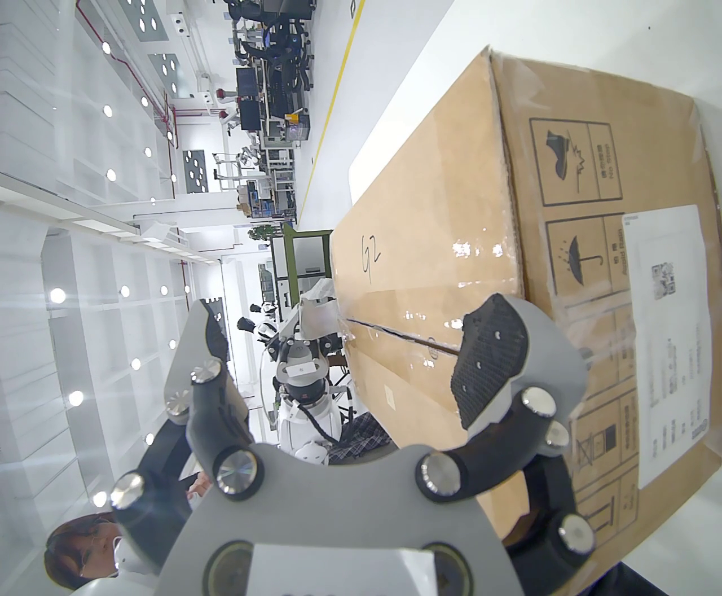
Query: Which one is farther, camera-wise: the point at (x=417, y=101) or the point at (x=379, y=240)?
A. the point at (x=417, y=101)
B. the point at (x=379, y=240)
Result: A. the point at (x=417, y=101)
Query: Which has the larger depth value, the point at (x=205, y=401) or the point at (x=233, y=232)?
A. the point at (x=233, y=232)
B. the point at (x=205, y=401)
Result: A. the point at (x=233, y=232)
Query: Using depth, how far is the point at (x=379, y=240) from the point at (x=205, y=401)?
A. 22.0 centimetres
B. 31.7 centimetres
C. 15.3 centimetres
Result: C. 15.3 centimetres
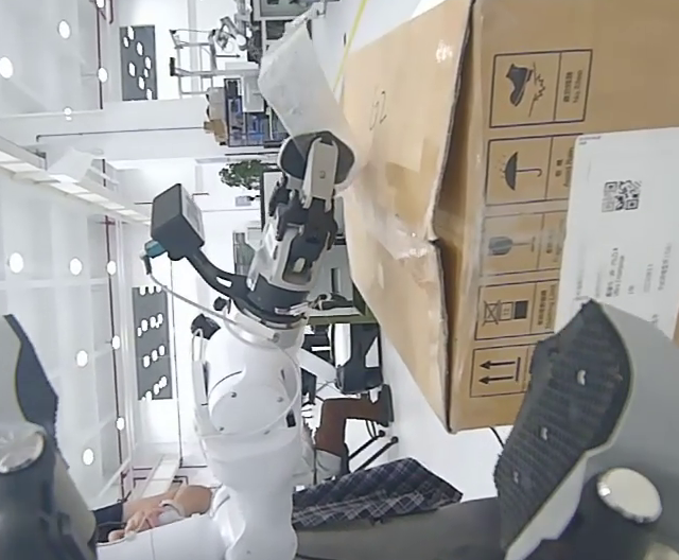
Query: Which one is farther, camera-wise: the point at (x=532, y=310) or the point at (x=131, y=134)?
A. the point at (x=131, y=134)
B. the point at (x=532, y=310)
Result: A. the point at (x=131, y=134)
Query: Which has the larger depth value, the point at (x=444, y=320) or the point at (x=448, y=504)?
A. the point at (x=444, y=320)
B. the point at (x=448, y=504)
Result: B. the point at (x=448, y=504)
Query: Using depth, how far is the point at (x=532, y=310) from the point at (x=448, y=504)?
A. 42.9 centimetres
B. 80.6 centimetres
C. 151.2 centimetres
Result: B. 80.6 centimetres
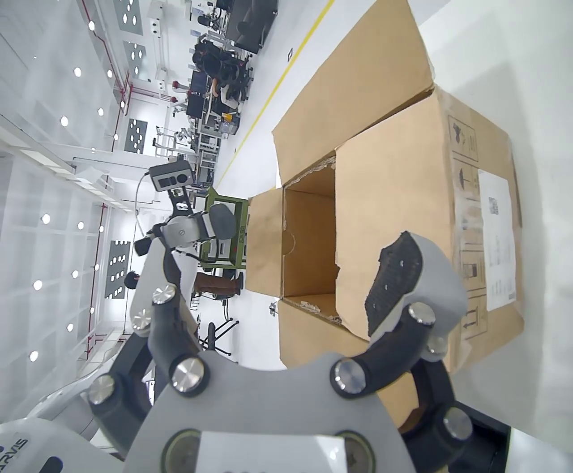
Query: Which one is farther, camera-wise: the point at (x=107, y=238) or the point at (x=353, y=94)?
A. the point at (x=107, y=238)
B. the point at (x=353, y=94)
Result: A. the point at (x=107, y=238)
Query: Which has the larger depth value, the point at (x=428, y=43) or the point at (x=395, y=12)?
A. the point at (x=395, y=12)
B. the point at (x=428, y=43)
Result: B. the point at (x=428, y=43)
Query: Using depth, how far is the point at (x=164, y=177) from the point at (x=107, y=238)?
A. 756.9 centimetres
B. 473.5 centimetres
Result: A. 756.9 centimetres
